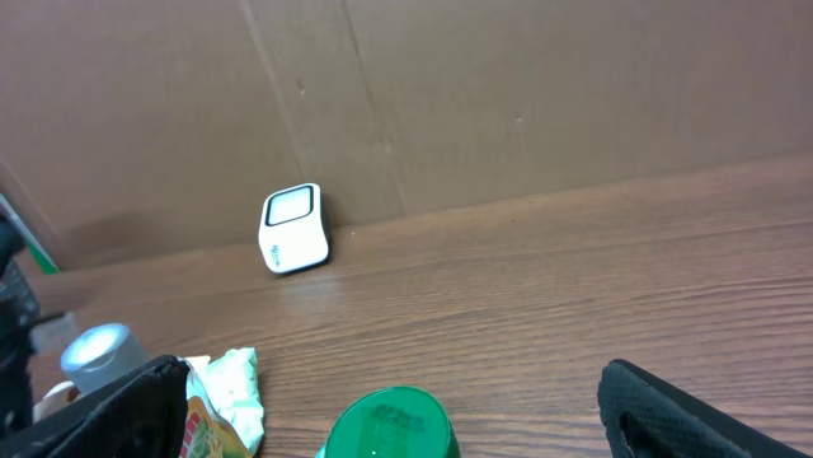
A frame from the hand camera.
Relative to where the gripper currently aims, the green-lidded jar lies 0.5 cm left and 10.8 cm down.
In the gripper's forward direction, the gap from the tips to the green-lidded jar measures 7.7 cm.
